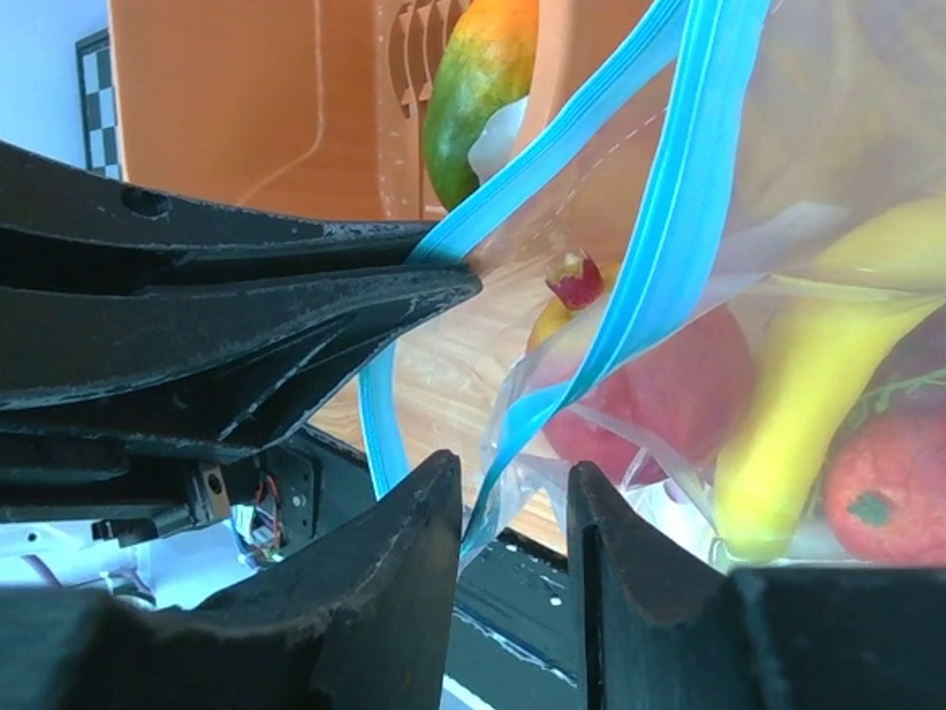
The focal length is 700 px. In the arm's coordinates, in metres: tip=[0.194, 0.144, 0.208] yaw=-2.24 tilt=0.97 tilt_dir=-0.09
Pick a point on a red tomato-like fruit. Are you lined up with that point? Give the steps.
Red tomato-like fruit: at (930, 481)
Spot straight below the gripper: (700, 414)
Error right in the picture ~ 0.056 m
Error up in the picture ~ -0.024 m
Picture right, in the arm's axes = (cos(yaw), sin(yaw)) = (cos(-2.24), sin(-2.24)) = (-0.620, -0.784)
Picture up, in the arm's axes = (-sin(yaw), cos(yaw)) = (0.784, -0.620)
Move = error right * picture right + error up * picture up = 0.056 * (-0.620, -0.784) + (-0.024) * (0.784, -0.620) = (-0.054, -0.029) m
Target = tip + move = (0.194, 0.144) + (-0.054, -0.029) = (0.140, 0.115) m
Distance to move = sqrt((-0.054)**2 + (-0.029)**2) = 0.061 m
Lined up (within 0.02 m)? 0.061 >= 0.02, so no
